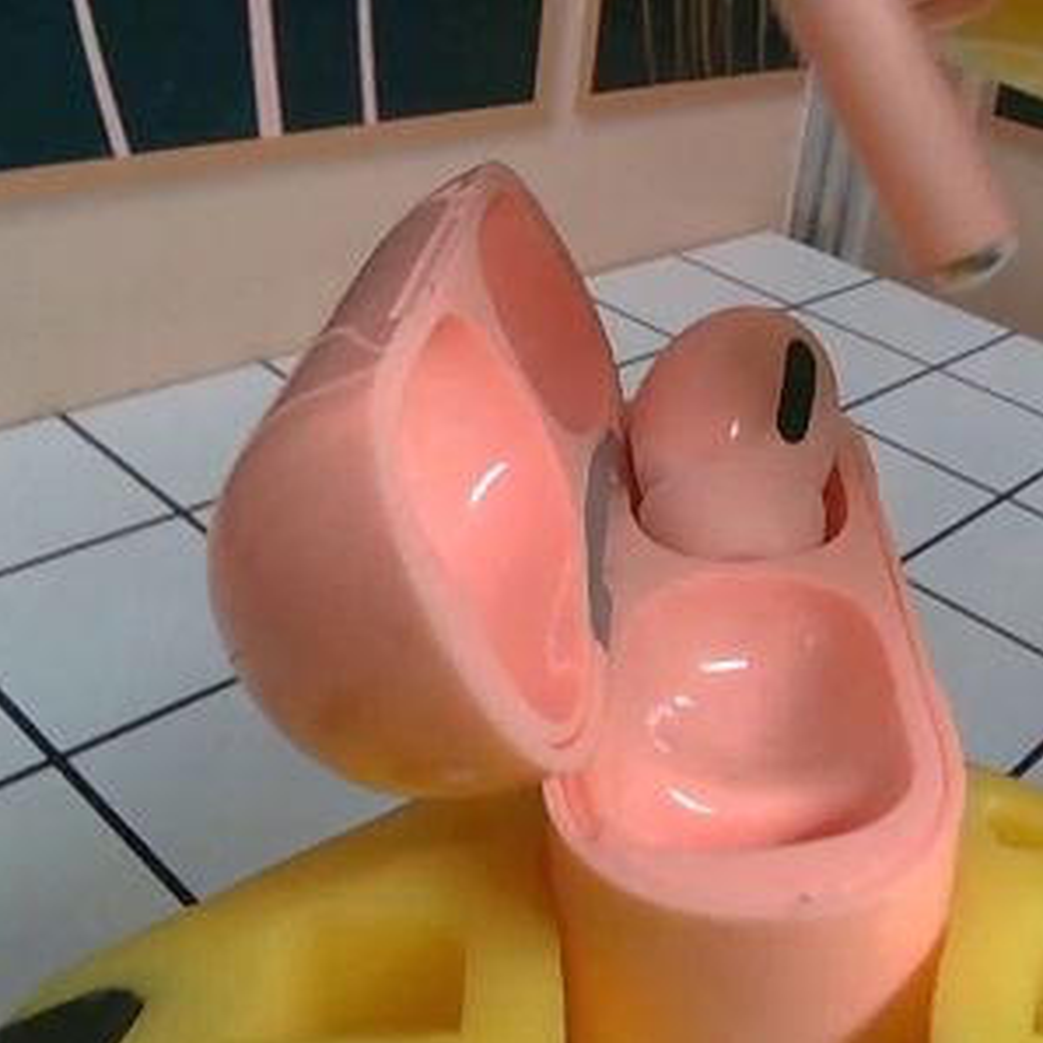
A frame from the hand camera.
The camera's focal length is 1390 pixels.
Input: If things can only be pushed leftward in the camera's view, which of the lid or the earbud located at (729, 428) should be pushed to widen the gap between them?
Output: the lid
Input: Suppose the earbud located at (729, 428) gets carried past the lid to its far side. Would it go left or right across the image?
Output: left
